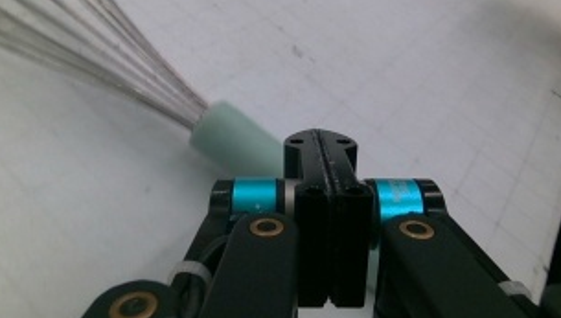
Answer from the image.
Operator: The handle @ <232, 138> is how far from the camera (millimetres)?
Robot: ~147 mm
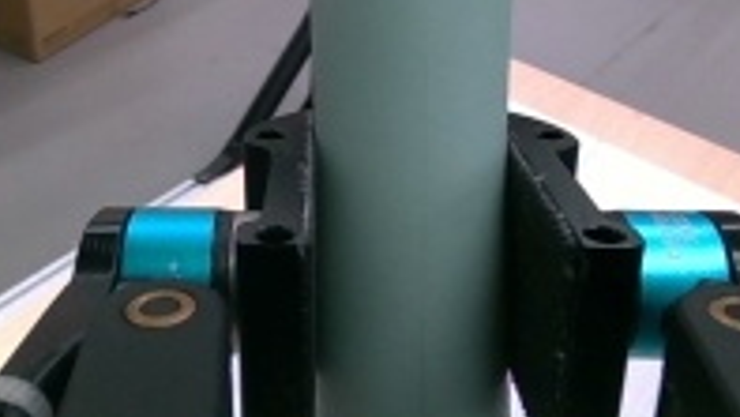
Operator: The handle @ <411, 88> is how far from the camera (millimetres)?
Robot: ~85 mm
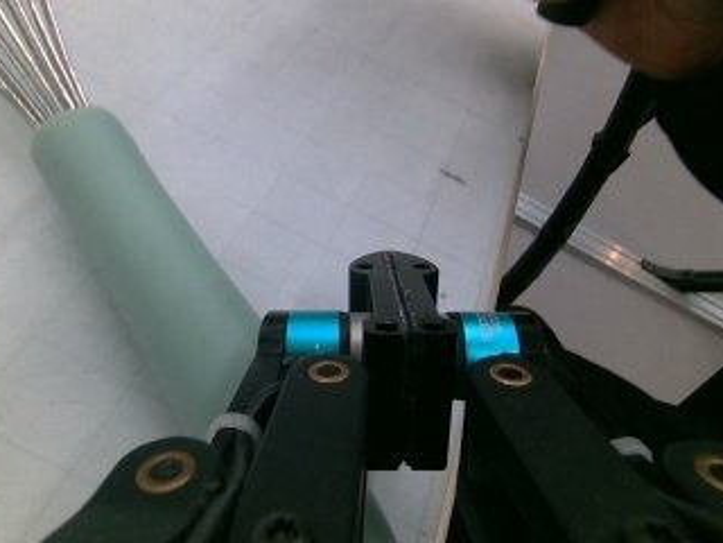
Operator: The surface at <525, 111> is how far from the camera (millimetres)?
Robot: ~223 mm
